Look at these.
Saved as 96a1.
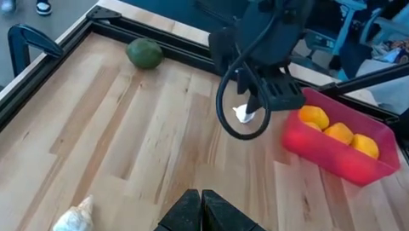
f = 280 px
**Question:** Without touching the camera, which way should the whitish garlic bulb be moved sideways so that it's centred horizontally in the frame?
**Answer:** right

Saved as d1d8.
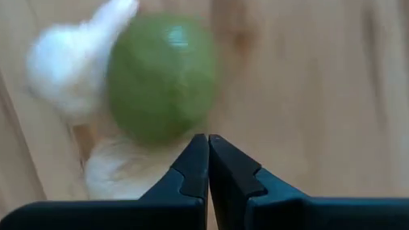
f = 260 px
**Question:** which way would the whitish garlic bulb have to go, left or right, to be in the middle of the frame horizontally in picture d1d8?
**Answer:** right

